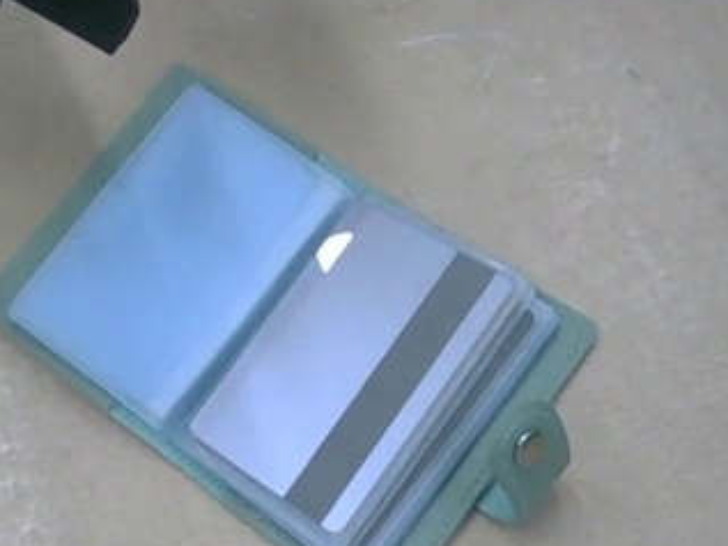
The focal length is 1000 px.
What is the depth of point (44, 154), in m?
0.344
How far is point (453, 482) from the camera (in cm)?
27.3
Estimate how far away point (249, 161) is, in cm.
31.0
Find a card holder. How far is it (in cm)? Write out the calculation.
Pixel: (306, 342)
Edge pixels: (197, 480), (408, 211)
Apparent size = sqrt((408 - 197)^2 + (480 - 211)^2) = 342 px
Real size ≈ 10.0 cm
Depth = focal length * real size / apparent size = 1000 * 10.0 / 342 = 29.2 cm
